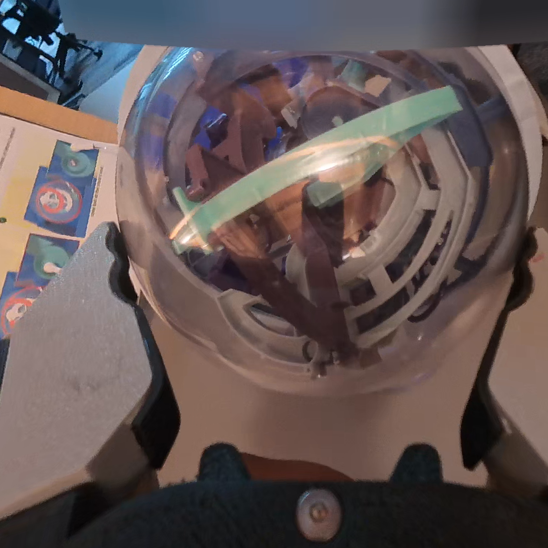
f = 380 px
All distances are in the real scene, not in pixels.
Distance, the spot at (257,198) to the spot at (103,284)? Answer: 4.3 centimetres
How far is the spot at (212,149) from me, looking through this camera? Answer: 11.0 centimetres
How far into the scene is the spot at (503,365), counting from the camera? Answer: 7.1 centimetres
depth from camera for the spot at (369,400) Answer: 29.1 centimetres
